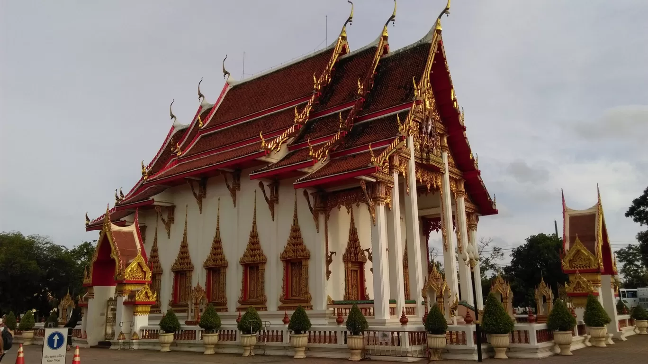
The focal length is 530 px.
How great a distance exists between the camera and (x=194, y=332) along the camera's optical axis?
12.6m

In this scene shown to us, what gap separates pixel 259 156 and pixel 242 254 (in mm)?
2899

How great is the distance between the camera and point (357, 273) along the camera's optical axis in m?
14.0

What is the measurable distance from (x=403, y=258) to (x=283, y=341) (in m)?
5.46

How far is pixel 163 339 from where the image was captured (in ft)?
40.3

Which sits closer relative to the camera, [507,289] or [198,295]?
[507,289]

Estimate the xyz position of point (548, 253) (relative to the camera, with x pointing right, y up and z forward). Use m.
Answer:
(13.62, -4.34, 32.22)

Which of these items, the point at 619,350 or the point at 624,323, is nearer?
the point at 619,350

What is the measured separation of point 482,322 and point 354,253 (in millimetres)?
4387

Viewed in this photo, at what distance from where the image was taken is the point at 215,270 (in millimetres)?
15688

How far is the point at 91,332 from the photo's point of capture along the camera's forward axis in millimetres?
13539

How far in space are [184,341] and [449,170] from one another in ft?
29.3

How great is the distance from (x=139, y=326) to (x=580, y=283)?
11108mm

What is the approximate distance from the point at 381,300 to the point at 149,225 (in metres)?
9.84

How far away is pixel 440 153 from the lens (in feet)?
50.7

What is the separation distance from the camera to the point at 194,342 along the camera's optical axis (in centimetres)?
1241

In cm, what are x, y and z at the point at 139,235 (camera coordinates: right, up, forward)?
(-484, -141, 1398)

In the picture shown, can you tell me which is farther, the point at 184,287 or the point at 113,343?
the point at 184,287

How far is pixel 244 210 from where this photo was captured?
608 inches

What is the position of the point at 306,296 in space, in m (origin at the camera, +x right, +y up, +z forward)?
(-0.43, -2.83, 13.16)

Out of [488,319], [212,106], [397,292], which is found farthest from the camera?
[212,106]

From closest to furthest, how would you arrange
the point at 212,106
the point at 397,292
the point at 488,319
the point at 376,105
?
the point at 488,319 → the point at 397,292 → the point at 376,105 → the point at 212,106

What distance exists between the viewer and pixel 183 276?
16.4 meters
